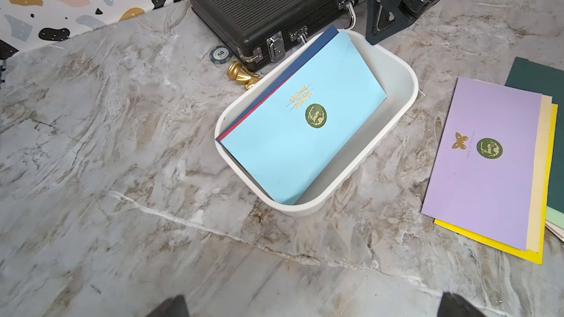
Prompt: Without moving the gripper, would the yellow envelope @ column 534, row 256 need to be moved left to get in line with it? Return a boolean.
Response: true

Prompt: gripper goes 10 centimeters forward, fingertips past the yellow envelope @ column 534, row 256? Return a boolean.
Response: false

